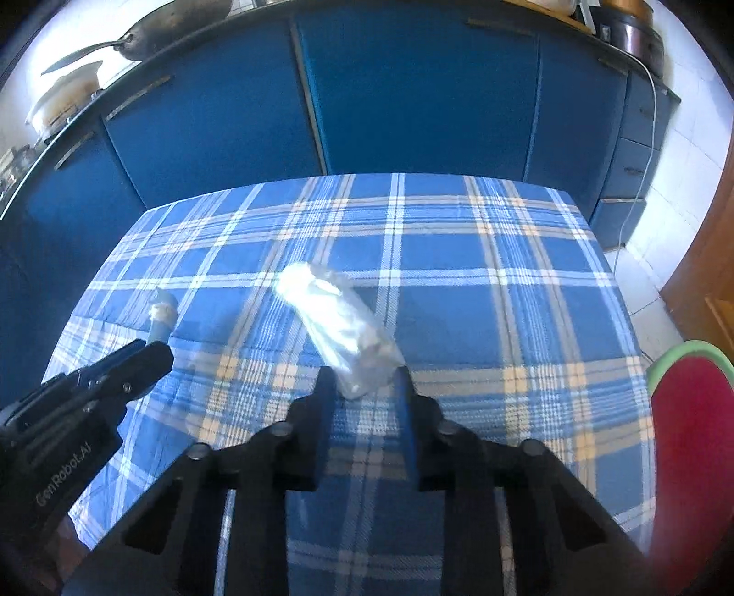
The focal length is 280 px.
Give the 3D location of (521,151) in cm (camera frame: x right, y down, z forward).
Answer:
(35.1, -34.0, 49.0)

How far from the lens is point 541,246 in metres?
0.167

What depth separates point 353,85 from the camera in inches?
14.02

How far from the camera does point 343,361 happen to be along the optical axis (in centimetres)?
11.5

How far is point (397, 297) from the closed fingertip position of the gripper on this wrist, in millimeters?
53

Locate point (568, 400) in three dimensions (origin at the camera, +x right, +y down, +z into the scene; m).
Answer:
(0.099, 0.047, 0.105)

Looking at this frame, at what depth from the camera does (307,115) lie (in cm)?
38.7

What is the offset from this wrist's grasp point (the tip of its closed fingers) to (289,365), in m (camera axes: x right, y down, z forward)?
(-0.040, -0.004, 0.011)

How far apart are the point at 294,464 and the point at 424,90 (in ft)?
1.734

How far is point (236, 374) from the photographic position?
141 mm

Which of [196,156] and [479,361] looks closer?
[479,361]

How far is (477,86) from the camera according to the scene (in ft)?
1.220

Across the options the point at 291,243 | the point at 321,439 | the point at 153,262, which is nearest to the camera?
the point at 321,439

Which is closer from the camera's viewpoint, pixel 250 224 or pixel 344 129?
pixel 250 224

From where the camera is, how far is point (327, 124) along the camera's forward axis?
15.99 inches

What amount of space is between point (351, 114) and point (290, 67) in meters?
0.137

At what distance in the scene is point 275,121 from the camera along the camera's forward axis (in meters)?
0.381

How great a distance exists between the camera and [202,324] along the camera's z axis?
0.167 m

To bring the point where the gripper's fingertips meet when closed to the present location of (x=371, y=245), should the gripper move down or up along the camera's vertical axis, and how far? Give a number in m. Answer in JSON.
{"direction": "up", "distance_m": 0.075}

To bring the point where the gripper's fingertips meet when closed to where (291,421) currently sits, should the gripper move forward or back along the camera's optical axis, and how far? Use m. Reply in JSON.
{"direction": "back", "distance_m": 0.044}

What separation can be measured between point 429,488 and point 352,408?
0.063 metres

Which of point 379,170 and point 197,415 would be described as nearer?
point 197,415

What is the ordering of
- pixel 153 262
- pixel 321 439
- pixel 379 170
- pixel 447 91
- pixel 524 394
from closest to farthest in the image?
pixel 321 439 → pixel 524 394 → pixel 153 262 → pixel 447 91 → pixel 379 170

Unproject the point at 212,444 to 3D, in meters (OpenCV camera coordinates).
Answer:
(-0.078, 0.073, 0.117)

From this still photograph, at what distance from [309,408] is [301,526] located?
0.197ft

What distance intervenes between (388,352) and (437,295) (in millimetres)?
54

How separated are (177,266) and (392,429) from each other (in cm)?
22.6
